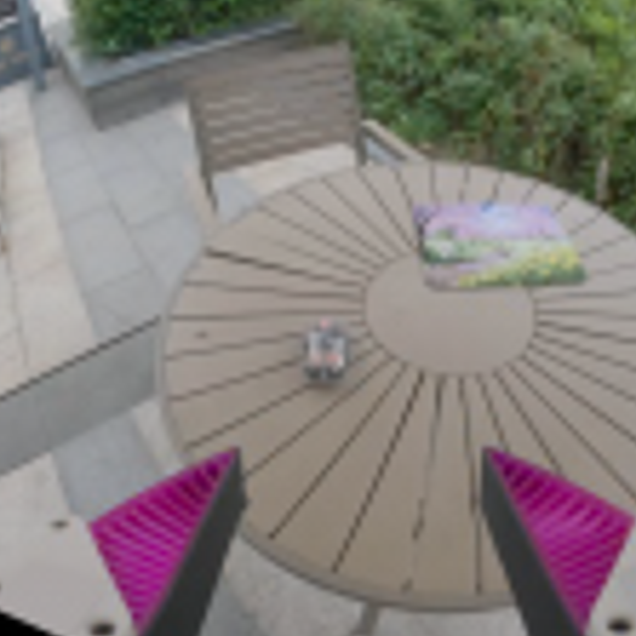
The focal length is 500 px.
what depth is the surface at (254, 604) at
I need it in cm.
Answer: about 113.7 cm
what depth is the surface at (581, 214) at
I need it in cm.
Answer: about 85.1 cm
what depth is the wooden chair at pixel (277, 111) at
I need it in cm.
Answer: about 133.9 cm
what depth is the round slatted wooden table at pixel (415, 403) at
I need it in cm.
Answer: about 60.3 cm
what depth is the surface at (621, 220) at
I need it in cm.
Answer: about 180.1 cm
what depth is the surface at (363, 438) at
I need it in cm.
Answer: about 57.5 cm
